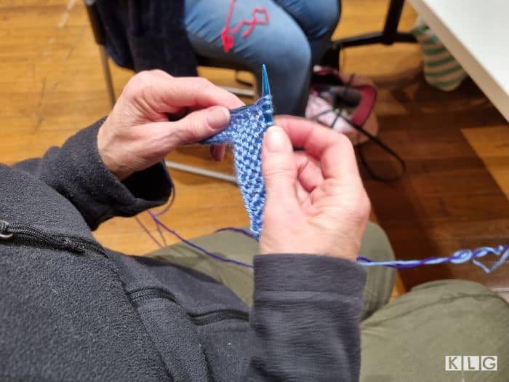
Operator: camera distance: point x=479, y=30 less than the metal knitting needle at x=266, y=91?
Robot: no
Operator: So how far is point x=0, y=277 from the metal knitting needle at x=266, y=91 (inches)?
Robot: approximately 11in
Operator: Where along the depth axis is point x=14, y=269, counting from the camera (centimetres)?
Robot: approximately 49cm
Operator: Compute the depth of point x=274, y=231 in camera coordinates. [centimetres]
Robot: approximately 52cm
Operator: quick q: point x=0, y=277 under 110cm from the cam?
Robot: yes
